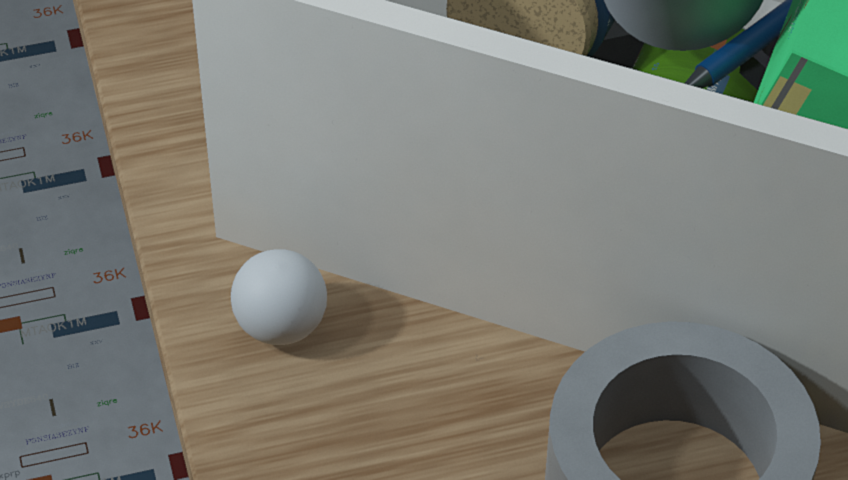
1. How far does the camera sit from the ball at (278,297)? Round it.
I'd estimate 100 cm.
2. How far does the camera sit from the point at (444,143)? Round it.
I'd estimate 96 cm.
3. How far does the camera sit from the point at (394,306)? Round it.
I'd estimate 105 cm.
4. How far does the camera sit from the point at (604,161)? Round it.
I'd estimate 93 cm.
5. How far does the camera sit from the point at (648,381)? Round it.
I'd estimate 98 cm.
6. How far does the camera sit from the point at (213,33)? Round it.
I'd estimate 97 cm.
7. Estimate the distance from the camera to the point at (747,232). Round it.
Depth: 93 cm.
